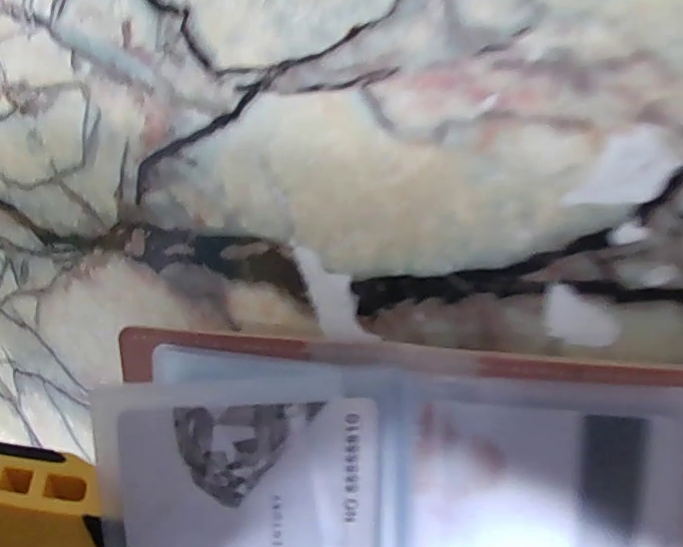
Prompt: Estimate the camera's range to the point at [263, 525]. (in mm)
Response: 137

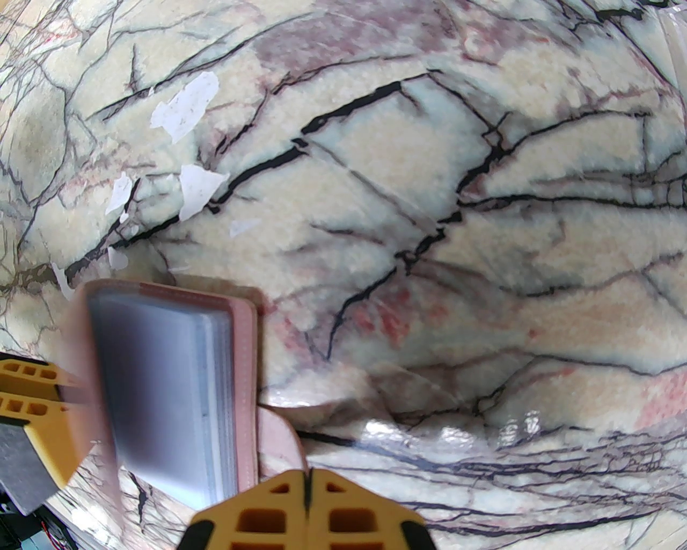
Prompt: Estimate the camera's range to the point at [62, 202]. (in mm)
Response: 172

